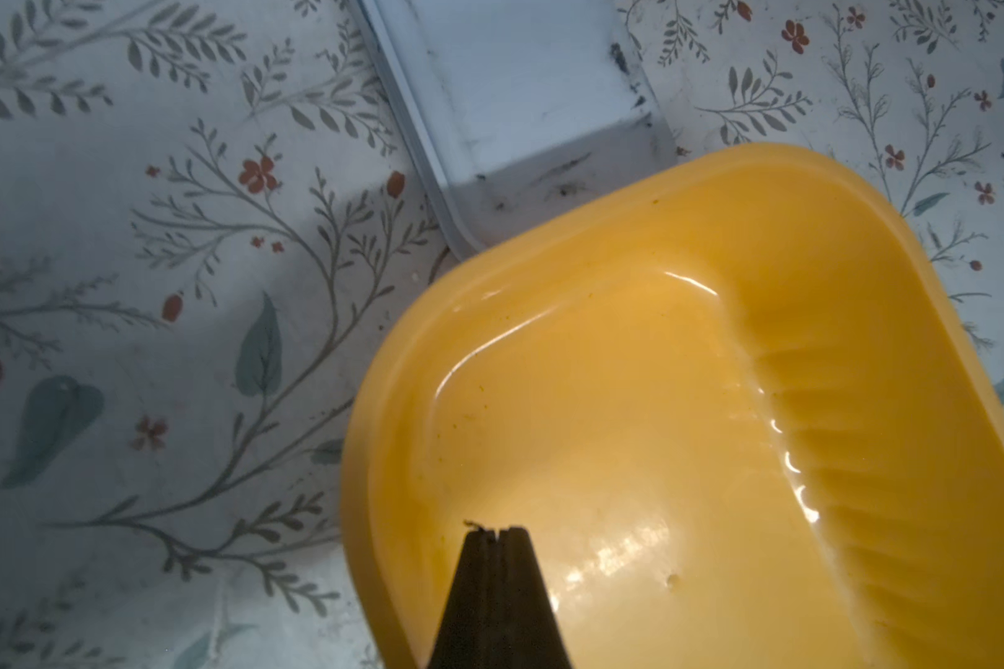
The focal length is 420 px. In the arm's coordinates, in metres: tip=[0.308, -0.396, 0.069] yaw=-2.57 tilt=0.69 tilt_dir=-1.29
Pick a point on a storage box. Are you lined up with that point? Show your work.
Storage box: pixel (669, 425)
Going straight down, the gripper lands at: (459, 503)
Offset right in the picture ≈ 0.080 m
Offset up in the picture ≈ 0.022 m
Picture right, in the arm's axes = (cos(yaw), sin(yaw)) = (cos(-2.57), sin(-2.57)) = (-0.841, -0.541)
Picture up, in the arm's axes = (-sin(yaw), cos(yaw)) = (0.541, -0.841)
Move = offset right × picture right + offset up × picture up = 0.080 × (-0.841, -0.541) + 0.022 × (0.541, -0.841) = (-0.055, -0.062) m
Target = tip + move = (0.308, -0.396) + (-0.055, -0.062) = (0.253, -0.458) m
Length of the move = √((-0.055)² + (-0.062)²) = 0.083 m
Lined up (within 0.02 m)? 0.083 ≥ 0.02, so no
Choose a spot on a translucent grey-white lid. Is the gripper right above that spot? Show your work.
Translucent grey-white lid: pixel (507, 73)
Going straight down, the gripper lands at: (459, 503)
Offset right in the picture ≈ 0.012 m
Offset up in the picture ≈ 0.133 m
Picture right, in the arm's axes = (cos(yaw), sin(yaw)) = (cos(-2.57), sin(-2.57)) = (-0.841, -0.541)
Picture up, in the arm's axes = (-sin(yaw), cos(yaw)) = (0.541, -0.841)
Move = offset right × picture right + offset up × picture up = 0.012 × (-0.841, -0.541) + 0.133 × (0.541, -0.841) = (0.062, -0.118) m
Target = tip + move = (0.308, -0.396) + (0.062, -0.118) = (0.370, -0.514) m
Length of the move = √(0.062² + (-0.118)²) = 0.133 m
Lined up (within 0.02 m)? 0.133 ≥ 0.02, so no
